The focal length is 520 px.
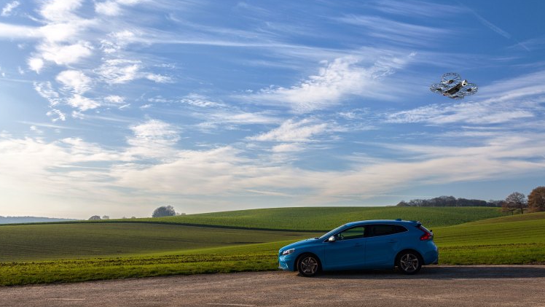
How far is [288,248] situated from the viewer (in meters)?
16.8

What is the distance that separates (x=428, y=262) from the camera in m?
16.3

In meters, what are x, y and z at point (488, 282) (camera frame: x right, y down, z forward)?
(5.91, 3.53, 14.19)

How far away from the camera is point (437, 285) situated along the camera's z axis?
13809 mm

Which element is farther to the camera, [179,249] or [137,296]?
[179,249]

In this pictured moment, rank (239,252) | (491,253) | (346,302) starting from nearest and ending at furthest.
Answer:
(346,302) < (491,253) < (239,252)

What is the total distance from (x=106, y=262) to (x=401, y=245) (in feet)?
60.8

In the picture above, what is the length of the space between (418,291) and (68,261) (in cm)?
2455

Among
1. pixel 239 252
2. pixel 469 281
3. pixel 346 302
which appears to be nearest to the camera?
pixel 346 302

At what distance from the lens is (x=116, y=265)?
967 inches

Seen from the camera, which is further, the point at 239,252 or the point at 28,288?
the point at 239,252

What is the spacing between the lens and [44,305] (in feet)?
41.9

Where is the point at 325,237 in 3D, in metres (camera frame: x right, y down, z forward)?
(1.69, 2.68, 16.52)

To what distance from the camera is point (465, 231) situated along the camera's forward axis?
5769cm

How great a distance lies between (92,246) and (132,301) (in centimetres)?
5945

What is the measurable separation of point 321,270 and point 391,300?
471cm

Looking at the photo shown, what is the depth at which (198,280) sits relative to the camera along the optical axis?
16609 mm

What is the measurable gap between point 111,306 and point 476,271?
1118cm

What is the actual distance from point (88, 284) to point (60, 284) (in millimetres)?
1043

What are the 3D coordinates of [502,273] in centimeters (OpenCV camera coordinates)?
(707, 370, 1595)

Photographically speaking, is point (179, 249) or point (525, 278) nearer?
point (525, 278)

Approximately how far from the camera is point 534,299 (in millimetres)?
11629

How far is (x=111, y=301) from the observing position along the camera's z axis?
42.7ft
